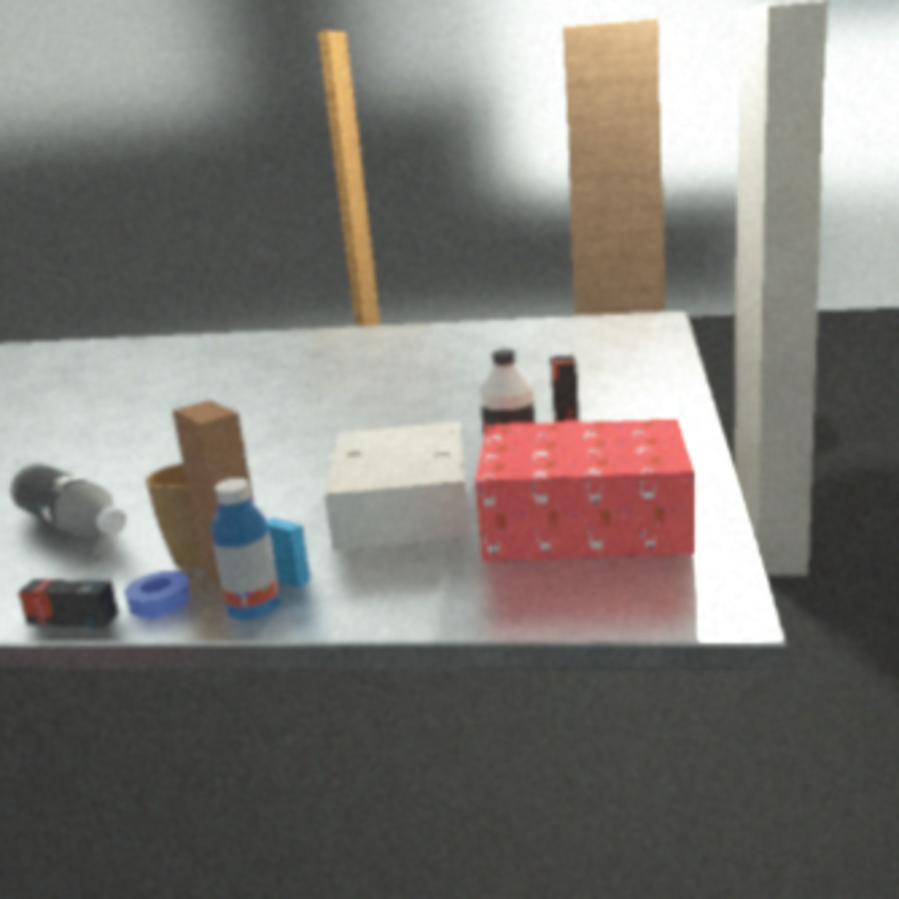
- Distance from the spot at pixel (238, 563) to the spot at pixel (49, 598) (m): 0.198
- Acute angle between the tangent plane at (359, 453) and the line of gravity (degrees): 89
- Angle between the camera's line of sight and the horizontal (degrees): 21
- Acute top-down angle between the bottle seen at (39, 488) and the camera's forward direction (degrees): 46
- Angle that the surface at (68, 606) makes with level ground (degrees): 88
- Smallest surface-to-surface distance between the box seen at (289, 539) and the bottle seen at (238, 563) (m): 0.021
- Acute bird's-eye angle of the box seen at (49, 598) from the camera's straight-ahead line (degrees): 75
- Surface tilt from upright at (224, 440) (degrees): 0
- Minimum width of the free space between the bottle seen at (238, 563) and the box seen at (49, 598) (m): 0.109
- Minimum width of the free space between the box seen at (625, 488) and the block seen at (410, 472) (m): 0.018
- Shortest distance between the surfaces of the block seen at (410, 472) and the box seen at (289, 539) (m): 0.062
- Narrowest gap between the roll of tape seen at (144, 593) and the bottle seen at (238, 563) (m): 0.048
